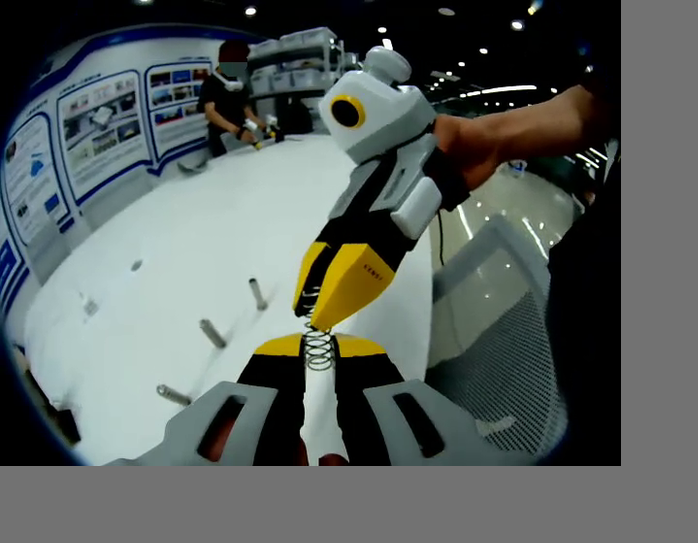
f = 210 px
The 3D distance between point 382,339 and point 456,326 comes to 5 inches.
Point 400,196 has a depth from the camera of 4 inches.
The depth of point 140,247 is 16 inches.
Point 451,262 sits 11 inches from the camera.
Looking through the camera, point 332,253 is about 5 inches away.
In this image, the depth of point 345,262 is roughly 4 inches.
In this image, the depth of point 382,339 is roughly 9 inches.
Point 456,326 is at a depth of 9 inches.
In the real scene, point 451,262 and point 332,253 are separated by 11 inches, point to point.
